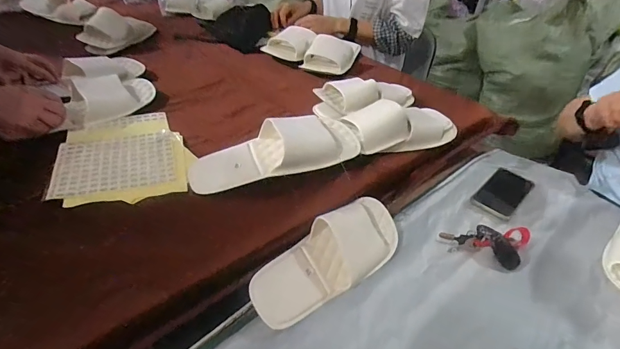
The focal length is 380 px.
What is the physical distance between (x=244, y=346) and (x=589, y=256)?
60.8 cm

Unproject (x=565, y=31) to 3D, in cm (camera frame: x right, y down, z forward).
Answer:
(121.4, -67.9, 181.5)

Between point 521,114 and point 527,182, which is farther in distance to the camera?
point 521,114

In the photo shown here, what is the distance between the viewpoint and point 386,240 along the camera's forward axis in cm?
61.5

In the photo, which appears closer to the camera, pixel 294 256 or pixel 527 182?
pixel 294 256

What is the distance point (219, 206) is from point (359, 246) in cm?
22.2

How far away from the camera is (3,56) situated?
2.073 feet

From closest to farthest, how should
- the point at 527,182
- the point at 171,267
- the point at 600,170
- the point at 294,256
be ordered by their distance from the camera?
the point at 171,267, the point at 294,256, the point at 527,182, the point at 600,170

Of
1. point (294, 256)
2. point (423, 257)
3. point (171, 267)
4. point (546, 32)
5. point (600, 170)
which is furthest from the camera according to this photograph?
point (546, 32)

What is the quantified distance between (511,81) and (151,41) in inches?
69.38

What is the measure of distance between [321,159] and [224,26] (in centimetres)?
73.1

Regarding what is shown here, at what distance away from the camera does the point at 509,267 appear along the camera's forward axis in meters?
0.628

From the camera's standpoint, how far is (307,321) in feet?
1.733

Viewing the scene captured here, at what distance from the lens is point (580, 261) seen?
653 mm

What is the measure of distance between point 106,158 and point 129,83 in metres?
0.216

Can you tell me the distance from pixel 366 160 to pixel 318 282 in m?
0.214

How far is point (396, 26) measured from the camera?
1.114 meters

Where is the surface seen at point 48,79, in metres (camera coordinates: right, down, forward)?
(-0.536, -0.195, 0.763)

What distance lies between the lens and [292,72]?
2.976 feet

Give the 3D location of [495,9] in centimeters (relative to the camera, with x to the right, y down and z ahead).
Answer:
(106.5, -94.7, 219.0)

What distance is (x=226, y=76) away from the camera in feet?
2.867

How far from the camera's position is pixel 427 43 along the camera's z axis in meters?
1.323
